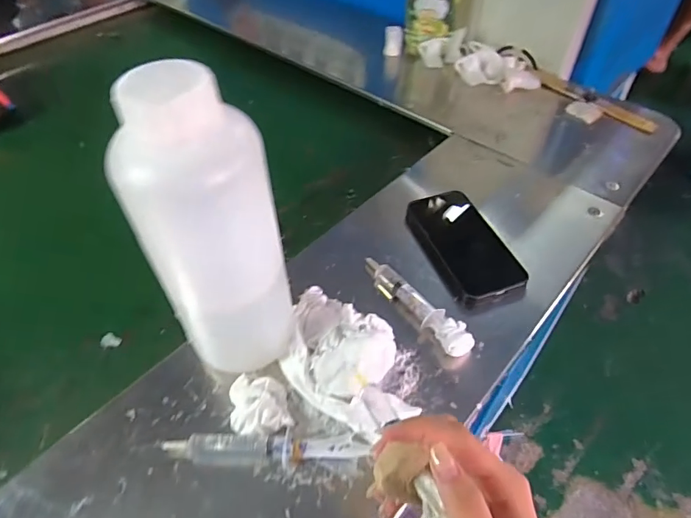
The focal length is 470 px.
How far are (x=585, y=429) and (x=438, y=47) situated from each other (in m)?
0.939

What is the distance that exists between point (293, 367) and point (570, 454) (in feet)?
3.161

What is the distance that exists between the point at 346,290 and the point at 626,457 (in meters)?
1.046

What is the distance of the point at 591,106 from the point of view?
669 millimetres

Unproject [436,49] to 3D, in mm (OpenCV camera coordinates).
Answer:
(146, -336, 758)

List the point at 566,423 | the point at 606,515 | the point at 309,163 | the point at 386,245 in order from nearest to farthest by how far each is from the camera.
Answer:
the point at 386,245
the point at 309,163
the point at 606,515
the point at 566,423

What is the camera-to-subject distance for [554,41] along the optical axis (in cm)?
71.5

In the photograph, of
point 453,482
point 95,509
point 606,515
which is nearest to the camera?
point 453,482

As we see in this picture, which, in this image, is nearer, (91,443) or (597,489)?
(91,443)

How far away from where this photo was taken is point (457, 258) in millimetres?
490

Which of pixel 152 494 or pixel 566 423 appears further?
pixel 566 423

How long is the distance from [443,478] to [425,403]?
151 mm

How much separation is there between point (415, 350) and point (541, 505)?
0.828 metres

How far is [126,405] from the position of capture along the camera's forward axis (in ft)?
1.319

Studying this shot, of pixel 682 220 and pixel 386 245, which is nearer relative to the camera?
pixel 386 245

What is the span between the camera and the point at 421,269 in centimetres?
49.1

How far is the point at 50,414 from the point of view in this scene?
429 mm

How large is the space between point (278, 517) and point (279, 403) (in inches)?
3.17

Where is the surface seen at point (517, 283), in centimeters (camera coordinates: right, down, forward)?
(16.8, 2.4, 46.2)

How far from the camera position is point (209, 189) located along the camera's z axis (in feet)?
0.934

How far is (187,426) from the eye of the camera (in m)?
0.387

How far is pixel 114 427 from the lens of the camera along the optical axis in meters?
0.389

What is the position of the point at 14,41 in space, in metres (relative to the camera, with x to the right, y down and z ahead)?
(-0.588, -0.387, 0.838)
